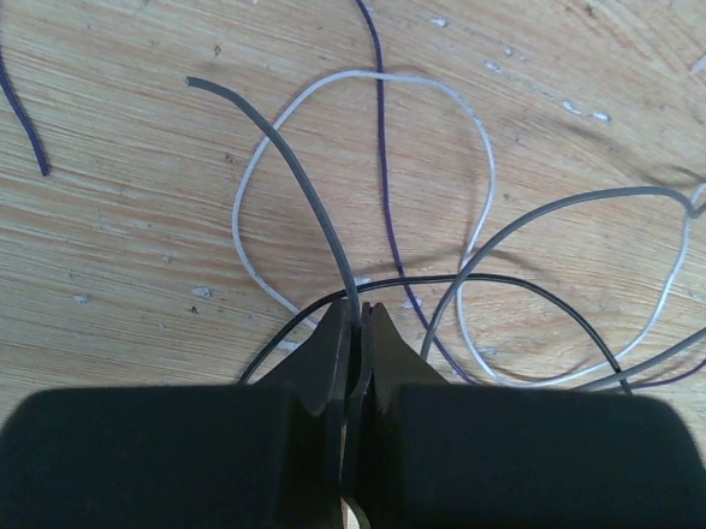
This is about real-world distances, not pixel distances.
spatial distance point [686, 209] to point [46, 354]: 25.9 centimeters
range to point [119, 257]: 14.6 centimeters
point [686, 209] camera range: 20.9 centimeters
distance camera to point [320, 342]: 10.5 centimeters
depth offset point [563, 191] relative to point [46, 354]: 4.6 centimeters
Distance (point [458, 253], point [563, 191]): 5.3 centimeters
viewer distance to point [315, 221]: 16.3 centimeters
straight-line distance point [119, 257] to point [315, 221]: 6.3 centimeters
